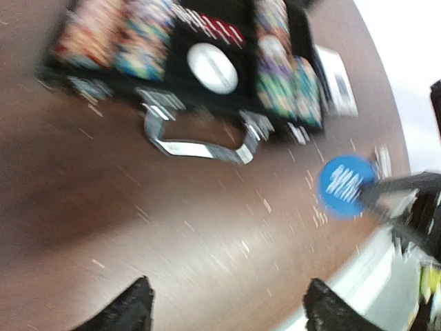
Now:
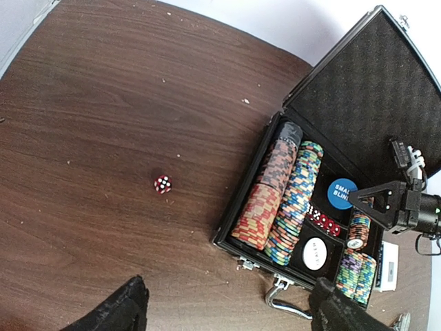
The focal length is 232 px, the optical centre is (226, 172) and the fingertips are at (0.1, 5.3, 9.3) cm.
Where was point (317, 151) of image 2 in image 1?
out of view
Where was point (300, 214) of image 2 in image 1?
[160, 13]
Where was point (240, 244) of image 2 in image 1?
[69, 64]
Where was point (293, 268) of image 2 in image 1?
[174, 82]
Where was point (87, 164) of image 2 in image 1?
out of view
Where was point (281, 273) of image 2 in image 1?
[149, 89]
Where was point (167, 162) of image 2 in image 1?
out of view
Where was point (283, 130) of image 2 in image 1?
out of view
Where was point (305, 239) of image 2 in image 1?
[185, 46]
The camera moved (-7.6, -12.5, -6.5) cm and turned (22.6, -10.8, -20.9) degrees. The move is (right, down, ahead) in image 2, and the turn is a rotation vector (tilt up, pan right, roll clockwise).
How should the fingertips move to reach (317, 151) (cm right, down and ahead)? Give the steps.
Same point in image 1: out of view, so can't triangulate
Depth ~ 31.5 cm
Right of the camera ~ 13.0 cm
Down from the camera ~ -3.0 cm
Offset = (right, down, depth) - fingertips = (13.0, -3.0, 31.5) - (0.1, 5.3, 9.3) = (12.9, -8.3, 22.2) cm
If I closed now, would that point be between the fingertips? no
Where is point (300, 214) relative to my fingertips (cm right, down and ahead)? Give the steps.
Same point in image 1: (160, 13)
Lens distortion: too large to triangulate
Depth ~ 27.2 cm
Right of the camera ~ 9.0 cm
Down from the camera ~ 5.2 cm
Offset = (right, down, depth) - fingertips = (9.0, 5.2, 27.2) - (0.1, 5.3, 9.3) = (8.9, -0.1, 17.9) cm
If I closed now, would that point be between the fingertips? no
